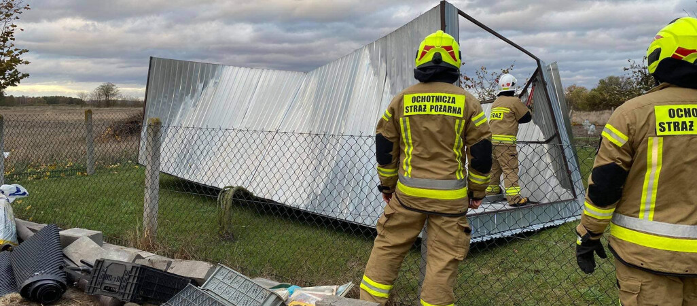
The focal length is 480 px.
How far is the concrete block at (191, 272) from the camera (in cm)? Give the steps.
Endpoints: (172, 260), (208, 277)
Real size: about 31.4 cm
Apparent size = sqrt((208 - 172)^2 + (277 - 260)^2) = 40 px
Distance = focal length * real size / apparent size = 480 * 31.4 / 40 = 376.8 cm
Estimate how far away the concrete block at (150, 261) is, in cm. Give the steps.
Endpoints: (136, 258), (170, 267)
Real size: about 28.7 cm
Apparent size = sqrt((170 - 136)^2 + (267 - 258)^2) = 35 px
Distance = focal length * real size / apparent size = 480 * 28.7 / 35 = 393.6 cm
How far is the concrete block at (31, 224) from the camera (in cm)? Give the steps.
Endpoints: (15, 219), (46, 225)
Real size: about 37.2 cm
Apparent size = sqrt((46 - 15)^2 + (225 - 219)^2) = 32 px
Distance = focal length * real size / apparent size = 480 * 37.2 / 32 = 558.0 cm
